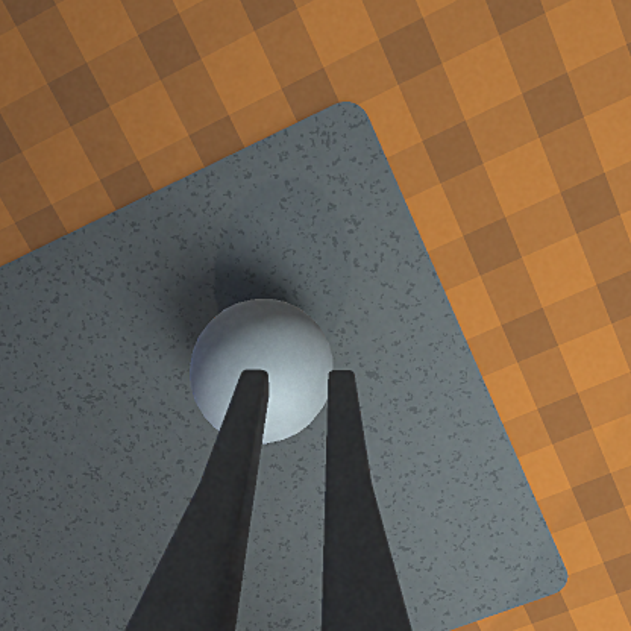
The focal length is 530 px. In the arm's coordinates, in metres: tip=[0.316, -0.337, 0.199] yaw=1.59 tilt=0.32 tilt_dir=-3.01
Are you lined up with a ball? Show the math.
Ball: pixel (267, 348)
Going straight down, the gripper lands at: (327, 272)
Gap right in the image ≈ -0.022 m
Gap up in the image ≈ -0.020 m
Image right, in the arm's axes = (cos(yaw), sin(yaw)) = (cos(1.59), sin(1.59)) = (-0.019, 1.000)
Image up, in the arm's axes = (-sin(yaw), cos(yaw)) = (-1.000, -0.019)
Move = gap right · image right + gap up · image up = -0.022 · (-0.019, 1.000) + (-0.020) · (-1.000, -0.019) = (0.020, -0.022) m
New position = tip + move = (0.316, -0.337) + (0.020, -0.022) = (0.336, -0.359) m
Length of the move = √(0.020² + (-0.022)²) = 0.030 m
Lined up (within 0.02 m)? 0.030 ≥ 0.02, so no
